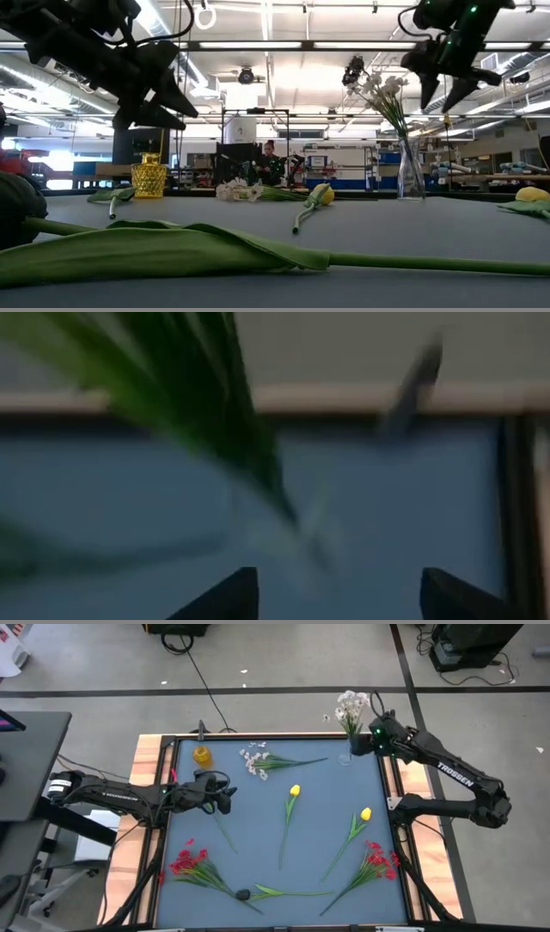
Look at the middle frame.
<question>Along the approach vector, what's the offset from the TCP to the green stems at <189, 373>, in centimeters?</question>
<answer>Approximately 3.7 centimeters.</answer>
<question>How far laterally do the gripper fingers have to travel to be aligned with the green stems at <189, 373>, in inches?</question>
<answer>1.8 inches left.</answer>
